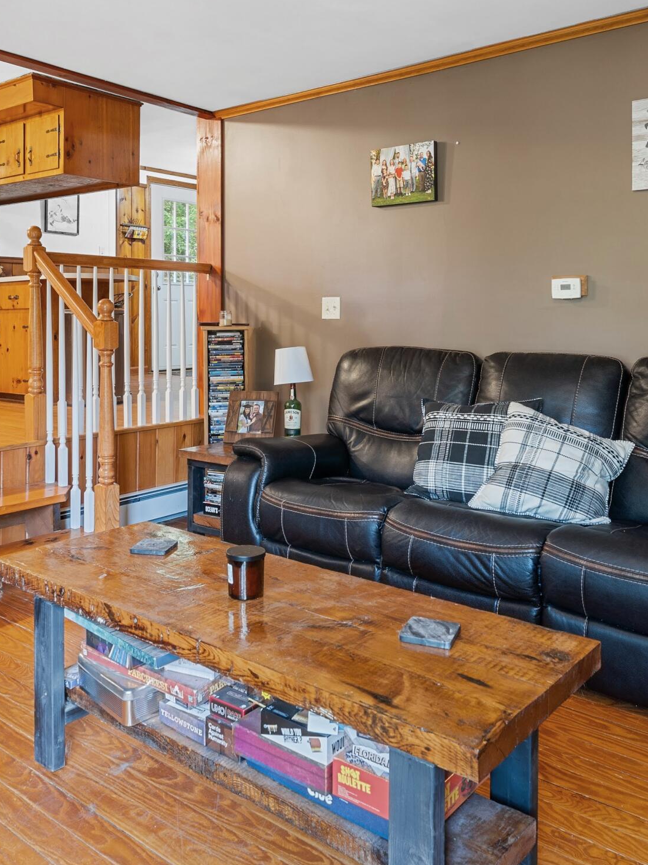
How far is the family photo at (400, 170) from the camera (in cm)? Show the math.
Edge pixels: (371, 174), (436, 174)
True span ≈ 33.1 cm
Span in pixels = 436 − 371 = 65 px
Focal length ≈ 730 px
Depth = focal length × true span / span in pixels = 730 × 33.1 / 65 = 371.7 cm
